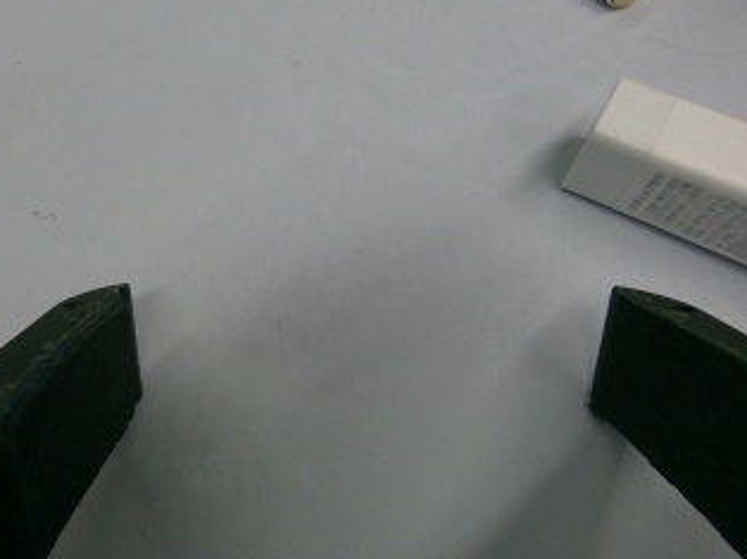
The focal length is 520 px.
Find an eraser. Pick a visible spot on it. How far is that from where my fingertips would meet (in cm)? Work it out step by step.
Where the fingertips would meet: pixel (365, 307), depth ≈ 11.4 cm
Eraser: pixel (705, 186), depth ≈ 10.0 cm
Forward = object depth - fingertip depth = 10.0 - 11.4 = -1.4 cm
Right of the fingertips ≈ 6.5 cm
Down from the fingertips ≈ -2.4 cm
Straight-line distance = √(forward² + right² + down²) = √((-1.4)² + 6.5² + (-2.4)²) = 7.1 cm
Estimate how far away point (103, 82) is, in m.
0.139
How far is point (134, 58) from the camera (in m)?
0.142
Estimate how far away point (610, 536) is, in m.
0.090
